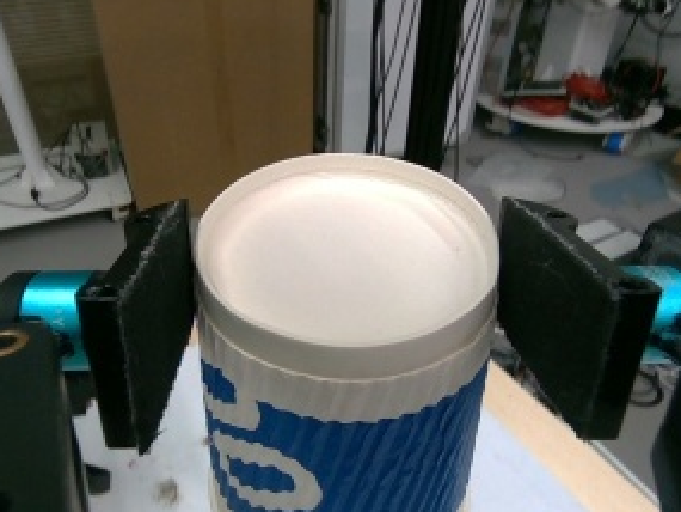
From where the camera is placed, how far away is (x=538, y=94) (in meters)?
2.747

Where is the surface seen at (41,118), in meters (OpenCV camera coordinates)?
(-1.373, -0.633, 2.295)

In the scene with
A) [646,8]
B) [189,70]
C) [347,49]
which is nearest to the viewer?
[189,70]

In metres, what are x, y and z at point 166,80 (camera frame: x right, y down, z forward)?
(-0.631, -0.635, 1.841)

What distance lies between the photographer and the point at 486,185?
2380 mm

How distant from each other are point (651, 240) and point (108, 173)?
199.5 centimetres

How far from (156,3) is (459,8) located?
108.2cm

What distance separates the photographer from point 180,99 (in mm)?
1901

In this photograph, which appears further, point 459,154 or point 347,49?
point 459,154

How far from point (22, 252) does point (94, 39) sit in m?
1.033

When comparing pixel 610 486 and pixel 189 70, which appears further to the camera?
pixel 189 70

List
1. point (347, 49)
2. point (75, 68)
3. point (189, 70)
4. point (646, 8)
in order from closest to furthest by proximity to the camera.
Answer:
point (189, 70) → point (347, 49) → point (75, 68) → point (646, 8)

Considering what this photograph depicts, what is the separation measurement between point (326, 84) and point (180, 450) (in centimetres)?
194.2

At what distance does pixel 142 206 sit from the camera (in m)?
2.047

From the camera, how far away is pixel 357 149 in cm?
232.8

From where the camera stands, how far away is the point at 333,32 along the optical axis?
204.8 cm

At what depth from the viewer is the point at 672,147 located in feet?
9.084

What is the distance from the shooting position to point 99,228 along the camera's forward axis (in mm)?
1973

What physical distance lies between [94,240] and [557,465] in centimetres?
182.1

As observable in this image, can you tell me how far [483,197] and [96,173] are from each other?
5.450 ft

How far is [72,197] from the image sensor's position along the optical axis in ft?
6.605

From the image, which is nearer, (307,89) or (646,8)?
(307,89)

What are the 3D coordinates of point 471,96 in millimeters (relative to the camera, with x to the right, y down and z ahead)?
(651, -794, 2658)
